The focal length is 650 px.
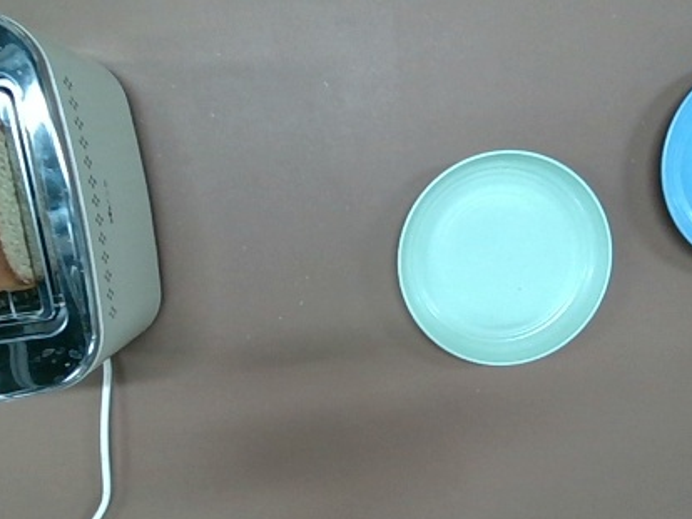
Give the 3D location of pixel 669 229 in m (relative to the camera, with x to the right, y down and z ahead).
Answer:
(0.311, -0.029, 0.614)

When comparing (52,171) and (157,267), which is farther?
(157,267)

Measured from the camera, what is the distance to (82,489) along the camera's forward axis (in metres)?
0.631

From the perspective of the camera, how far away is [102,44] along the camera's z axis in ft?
1.922

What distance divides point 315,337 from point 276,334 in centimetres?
3.7

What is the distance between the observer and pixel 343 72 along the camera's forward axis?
23.33 inches

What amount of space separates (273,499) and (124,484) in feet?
0.483

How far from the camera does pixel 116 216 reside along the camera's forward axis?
49.2cm

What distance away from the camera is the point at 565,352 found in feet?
2.055

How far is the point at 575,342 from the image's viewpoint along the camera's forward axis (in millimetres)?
625

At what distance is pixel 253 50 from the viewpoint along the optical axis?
0.589m

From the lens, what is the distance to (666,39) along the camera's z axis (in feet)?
1.952

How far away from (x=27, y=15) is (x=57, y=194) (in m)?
0.251

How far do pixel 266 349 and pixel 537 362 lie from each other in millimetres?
265

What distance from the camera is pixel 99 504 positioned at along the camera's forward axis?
2.074 feet

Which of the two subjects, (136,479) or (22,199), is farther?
(136,479)

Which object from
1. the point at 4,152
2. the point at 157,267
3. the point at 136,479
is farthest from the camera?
the point at 136,479

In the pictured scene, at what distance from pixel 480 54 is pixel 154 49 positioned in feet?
0.954

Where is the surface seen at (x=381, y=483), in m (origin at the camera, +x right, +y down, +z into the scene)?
(0.036, 0.225, 0.638)

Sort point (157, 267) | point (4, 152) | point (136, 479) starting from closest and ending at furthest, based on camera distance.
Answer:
point (4, 152)
point (157, 267)
point (136, 479)

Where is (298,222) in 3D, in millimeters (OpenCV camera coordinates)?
(-44, -33, 607)

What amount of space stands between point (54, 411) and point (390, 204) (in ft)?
1.240

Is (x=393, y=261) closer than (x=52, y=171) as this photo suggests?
No
